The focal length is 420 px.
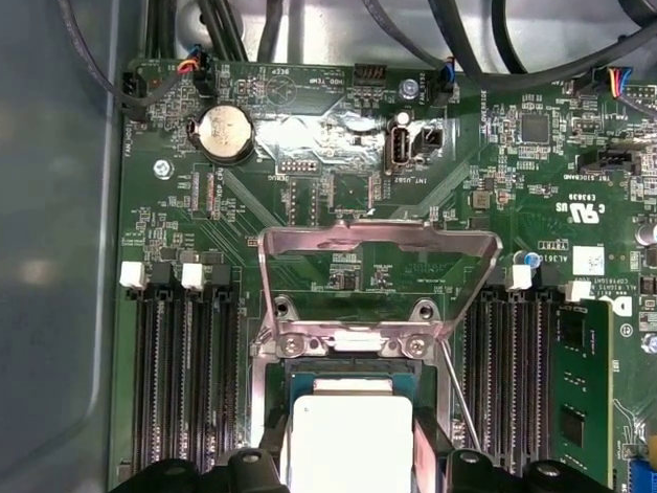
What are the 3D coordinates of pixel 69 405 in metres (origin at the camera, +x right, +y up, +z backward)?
(-0.083, -0.051, -0.131)

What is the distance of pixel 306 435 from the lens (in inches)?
5.73

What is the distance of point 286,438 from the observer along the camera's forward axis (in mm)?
136

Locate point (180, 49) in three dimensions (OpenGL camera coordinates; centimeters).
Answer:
(-6.4, 8.5, -17.9)

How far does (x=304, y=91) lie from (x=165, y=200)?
0.069 metres

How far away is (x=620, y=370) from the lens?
0.164 meters

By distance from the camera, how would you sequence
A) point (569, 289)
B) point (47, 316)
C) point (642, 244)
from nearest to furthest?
point (47, 316) → point (569, 289) → point (642, 244)

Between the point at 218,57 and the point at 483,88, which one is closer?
the point at 483,88

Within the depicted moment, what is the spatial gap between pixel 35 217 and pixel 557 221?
18.0cm

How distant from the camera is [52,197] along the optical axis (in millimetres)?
120

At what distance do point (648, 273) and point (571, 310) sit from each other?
47 mm

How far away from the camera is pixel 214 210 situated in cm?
16.0

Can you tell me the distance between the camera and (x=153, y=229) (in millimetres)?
158

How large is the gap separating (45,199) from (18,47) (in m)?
0.039

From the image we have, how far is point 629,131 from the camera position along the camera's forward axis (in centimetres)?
16.9

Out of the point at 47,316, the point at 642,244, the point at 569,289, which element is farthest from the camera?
the point at 642,244

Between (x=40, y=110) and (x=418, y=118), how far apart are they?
12.8 centimetres

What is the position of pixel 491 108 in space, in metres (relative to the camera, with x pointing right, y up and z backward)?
(0.066, 0.056, -0.167)

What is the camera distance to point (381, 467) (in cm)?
14.5

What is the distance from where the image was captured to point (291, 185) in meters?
0.162

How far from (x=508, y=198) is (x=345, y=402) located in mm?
102

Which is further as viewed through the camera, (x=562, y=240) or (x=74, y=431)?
(x=562, y=240)
